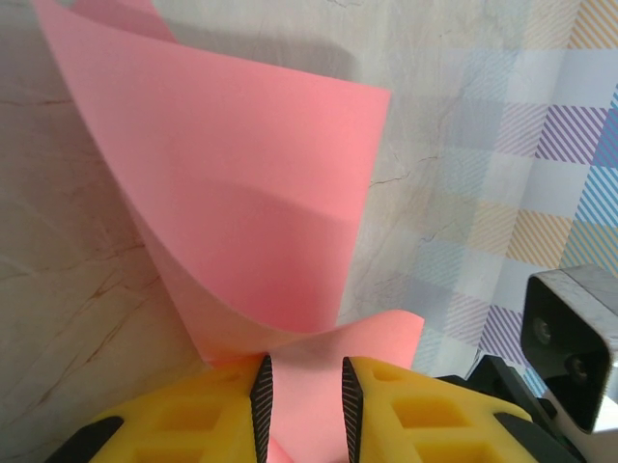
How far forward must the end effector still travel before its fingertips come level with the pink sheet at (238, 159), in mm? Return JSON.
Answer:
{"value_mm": 13}
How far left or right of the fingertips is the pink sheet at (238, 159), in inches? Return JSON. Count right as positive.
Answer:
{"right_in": -0.6}
